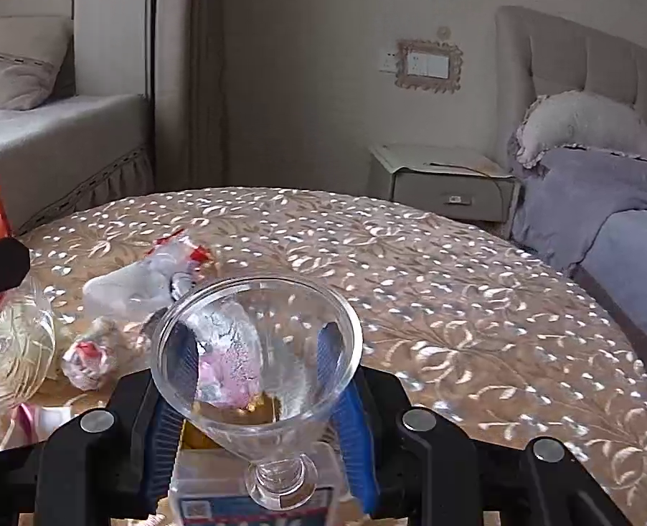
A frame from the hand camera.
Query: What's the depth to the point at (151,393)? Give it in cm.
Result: 8.9 cm
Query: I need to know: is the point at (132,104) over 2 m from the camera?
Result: Nope
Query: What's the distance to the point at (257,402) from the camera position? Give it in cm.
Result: 11.9 cm
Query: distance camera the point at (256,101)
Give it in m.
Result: 1.576 m
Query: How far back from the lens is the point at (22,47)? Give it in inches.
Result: 38.1 in
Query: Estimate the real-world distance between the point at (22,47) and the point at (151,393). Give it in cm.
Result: 138.8 cm
